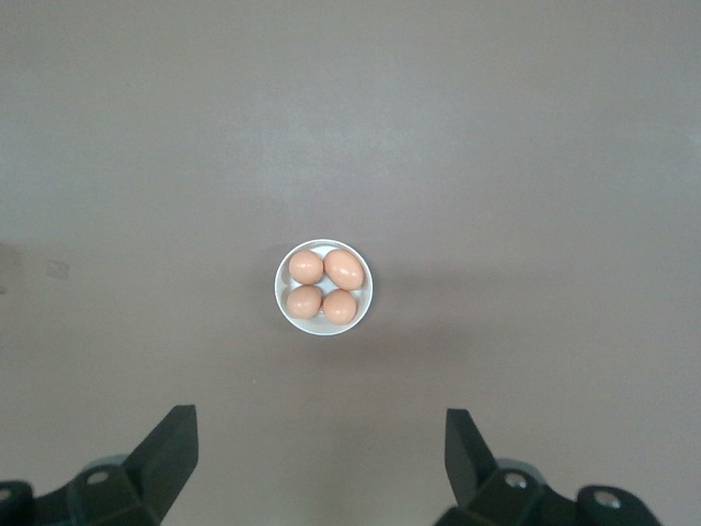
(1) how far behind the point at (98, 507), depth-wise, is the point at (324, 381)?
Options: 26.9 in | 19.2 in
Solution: 19.2 in
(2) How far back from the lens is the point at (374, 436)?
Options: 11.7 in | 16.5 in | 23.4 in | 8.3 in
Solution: 23.4 in
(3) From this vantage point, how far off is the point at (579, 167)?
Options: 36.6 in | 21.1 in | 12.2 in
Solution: 21.1 in
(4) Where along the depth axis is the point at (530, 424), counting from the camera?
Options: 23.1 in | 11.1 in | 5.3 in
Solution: 23.1 in
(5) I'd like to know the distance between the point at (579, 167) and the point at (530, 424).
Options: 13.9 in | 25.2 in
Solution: 13.9 in
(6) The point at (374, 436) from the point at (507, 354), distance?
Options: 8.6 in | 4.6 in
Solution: 8.6 in
